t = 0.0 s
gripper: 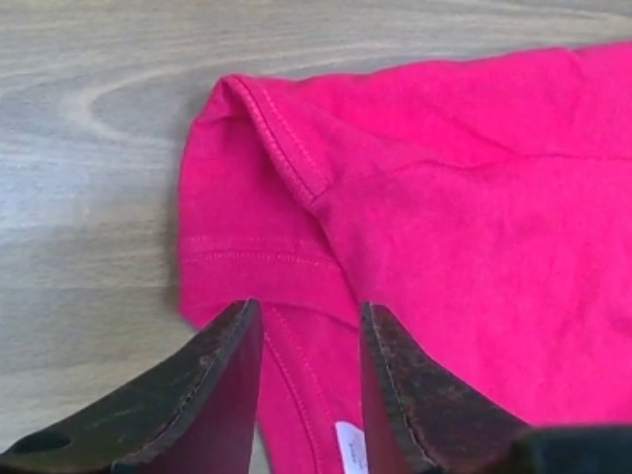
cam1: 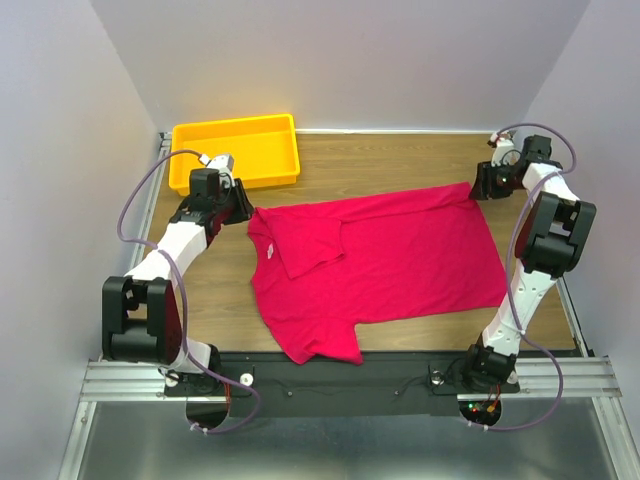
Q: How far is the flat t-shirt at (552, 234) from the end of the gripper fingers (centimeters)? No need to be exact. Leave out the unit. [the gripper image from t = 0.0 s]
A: 17
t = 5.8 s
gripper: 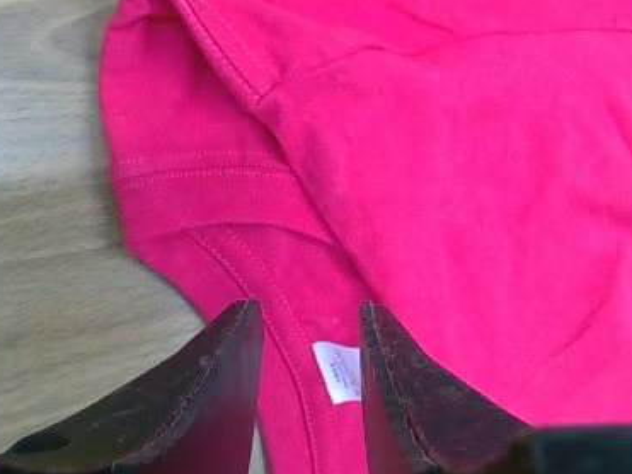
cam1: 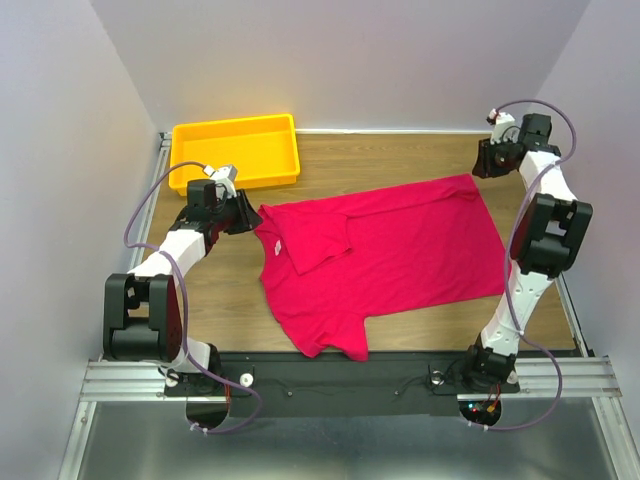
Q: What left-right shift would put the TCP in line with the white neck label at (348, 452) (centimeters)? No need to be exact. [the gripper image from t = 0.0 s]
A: right by 1
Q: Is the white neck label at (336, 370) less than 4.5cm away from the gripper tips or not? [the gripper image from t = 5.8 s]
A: No
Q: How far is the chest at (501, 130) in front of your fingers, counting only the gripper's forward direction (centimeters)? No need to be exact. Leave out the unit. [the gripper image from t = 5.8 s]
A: 13
